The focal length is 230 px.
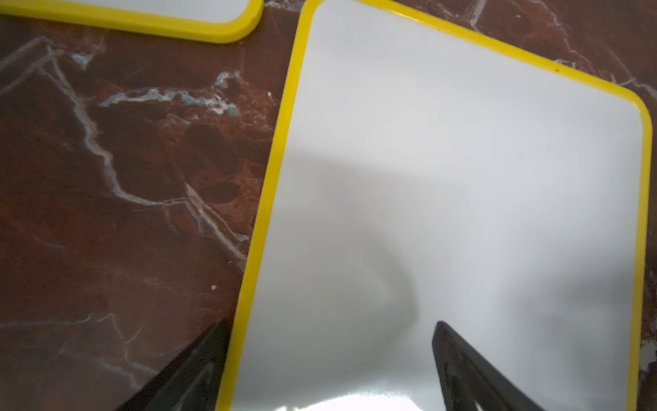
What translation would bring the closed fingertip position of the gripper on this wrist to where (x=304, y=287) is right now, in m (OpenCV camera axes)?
(-0.010, -0.015, 0.008)

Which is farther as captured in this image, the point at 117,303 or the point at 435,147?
the point at 435,147

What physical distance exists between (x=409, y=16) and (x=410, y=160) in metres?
0.073

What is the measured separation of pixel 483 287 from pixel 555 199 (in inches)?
2.51

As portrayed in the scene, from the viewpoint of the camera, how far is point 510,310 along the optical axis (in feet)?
0.387

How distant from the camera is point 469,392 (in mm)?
71

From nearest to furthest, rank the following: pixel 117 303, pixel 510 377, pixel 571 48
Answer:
pixel 117 303 < pixel 510 377 < pixel 571 48

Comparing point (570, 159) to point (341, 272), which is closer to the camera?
point (341, 272)

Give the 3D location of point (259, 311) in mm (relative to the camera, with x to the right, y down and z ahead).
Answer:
(-29, 43, 100)

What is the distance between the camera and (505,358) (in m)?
0.116

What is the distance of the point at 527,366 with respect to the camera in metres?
0.118

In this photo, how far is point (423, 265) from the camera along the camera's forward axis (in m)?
0.113

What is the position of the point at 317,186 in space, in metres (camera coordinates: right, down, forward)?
(-0.005, -0.008, 0.108)

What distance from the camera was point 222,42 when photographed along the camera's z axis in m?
0.106

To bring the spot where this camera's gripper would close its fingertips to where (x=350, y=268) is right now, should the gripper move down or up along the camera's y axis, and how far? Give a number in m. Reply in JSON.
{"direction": "up", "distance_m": 0.022}

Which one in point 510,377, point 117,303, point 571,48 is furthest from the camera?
point 571,48

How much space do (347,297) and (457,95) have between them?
0.369ft

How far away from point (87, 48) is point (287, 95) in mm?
85

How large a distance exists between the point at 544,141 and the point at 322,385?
16.6 centimetres

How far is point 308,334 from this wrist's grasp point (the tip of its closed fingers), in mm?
12

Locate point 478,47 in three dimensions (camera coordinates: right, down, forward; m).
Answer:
(0.084, -0.081, 0.127)

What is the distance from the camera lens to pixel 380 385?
0.346 ft

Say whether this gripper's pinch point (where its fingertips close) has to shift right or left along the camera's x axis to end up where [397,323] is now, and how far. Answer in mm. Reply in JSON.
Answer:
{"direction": "right", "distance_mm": 33}

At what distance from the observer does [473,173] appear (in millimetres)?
120

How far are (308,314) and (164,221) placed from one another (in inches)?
2.83

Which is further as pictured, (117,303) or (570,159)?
(570,159)

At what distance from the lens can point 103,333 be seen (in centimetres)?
9.1
